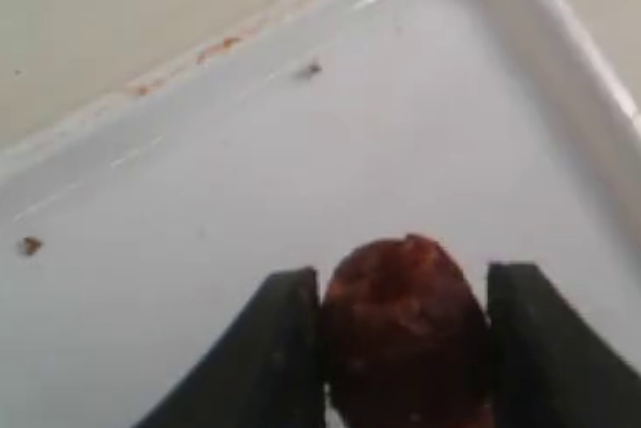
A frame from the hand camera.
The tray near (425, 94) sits 129 millimeters from the gripper's fingertips.
